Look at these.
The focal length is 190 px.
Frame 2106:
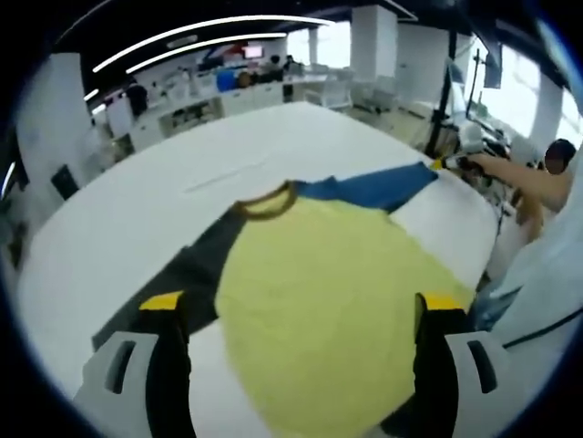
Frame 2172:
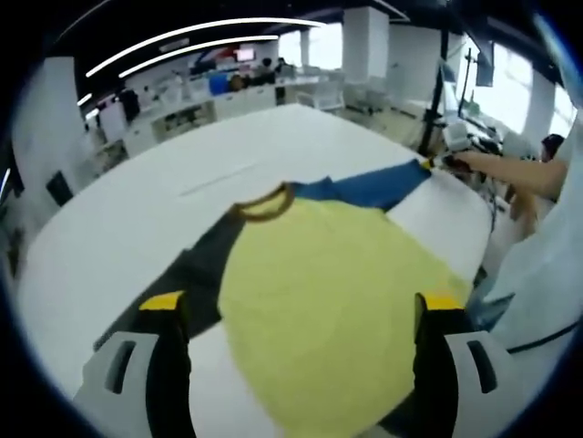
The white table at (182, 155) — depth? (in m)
0.615 meters.

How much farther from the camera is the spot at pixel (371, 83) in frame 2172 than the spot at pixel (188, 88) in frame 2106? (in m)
1.185 meters.

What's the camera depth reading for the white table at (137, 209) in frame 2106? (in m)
0.395 meters.

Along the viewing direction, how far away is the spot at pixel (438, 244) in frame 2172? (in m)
0.314 meters.

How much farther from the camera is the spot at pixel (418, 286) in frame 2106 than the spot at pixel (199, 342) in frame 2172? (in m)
0.050 meters.

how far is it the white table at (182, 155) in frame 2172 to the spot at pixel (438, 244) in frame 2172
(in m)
0.837 meters.

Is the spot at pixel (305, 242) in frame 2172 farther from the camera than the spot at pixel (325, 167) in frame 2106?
No.

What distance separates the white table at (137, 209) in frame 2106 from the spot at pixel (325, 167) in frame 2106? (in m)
0.545 meters.

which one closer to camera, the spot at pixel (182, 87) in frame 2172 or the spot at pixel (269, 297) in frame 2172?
The spot at pixel (269, 297) in frame 2172.

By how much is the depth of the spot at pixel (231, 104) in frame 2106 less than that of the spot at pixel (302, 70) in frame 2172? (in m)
1.598 meters.

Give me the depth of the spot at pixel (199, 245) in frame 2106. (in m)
0.313 meters.

